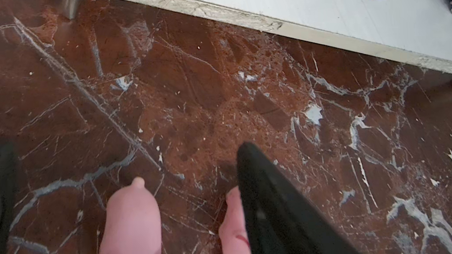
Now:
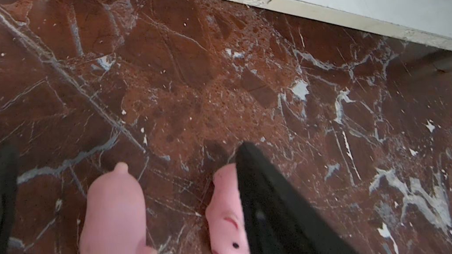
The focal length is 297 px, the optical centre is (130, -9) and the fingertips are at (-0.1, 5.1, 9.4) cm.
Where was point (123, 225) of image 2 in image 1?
[139, 237]
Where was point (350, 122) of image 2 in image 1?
[366, 148]
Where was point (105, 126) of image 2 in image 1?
[123, 143]
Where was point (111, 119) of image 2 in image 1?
[129, 136]
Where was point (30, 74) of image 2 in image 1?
[55, 92]
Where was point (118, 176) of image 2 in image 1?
[135, 190]
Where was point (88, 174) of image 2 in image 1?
[107, 188]
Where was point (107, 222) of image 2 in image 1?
[125, 233]
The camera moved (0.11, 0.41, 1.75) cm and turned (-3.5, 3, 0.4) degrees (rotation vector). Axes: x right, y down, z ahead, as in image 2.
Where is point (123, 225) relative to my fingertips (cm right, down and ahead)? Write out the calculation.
In image 1: (139, 237)
Lens distortion: small, but non-square pixels can throw off triangulation
Depth by eye ~ 13.9 cm
Right of the camera ~ -0.3 cm
Down from the camera ~ 10.3 cm
From the fingertips = (right, down, depth) - fingertips = (-0.3, 10.3, 13.9) - (-0.1, 5.1, 9.4) = (-0.2, 5.2, 4.5) cm
Would closing now pinch that exact spot? no
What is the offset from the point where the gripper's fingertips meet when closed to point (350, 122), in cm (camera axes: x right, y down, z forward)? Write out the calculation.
In image 1: (366, 148)
Lens distortion: small, but non-square pixels can throw off triangulation
Depth by eye ~ 25.4 cm
Right of the camera ~ 18.9 cm
Down from the camera ~ 10.5 cm
From the fingertips = (right, down, depth) - fingertips = (18.9, 10.5, 25.4) - (-0.1, 5.1, 9.4) = (19.0, 5.4, 16.0) cm
Would closing now pinch that exact spot? no
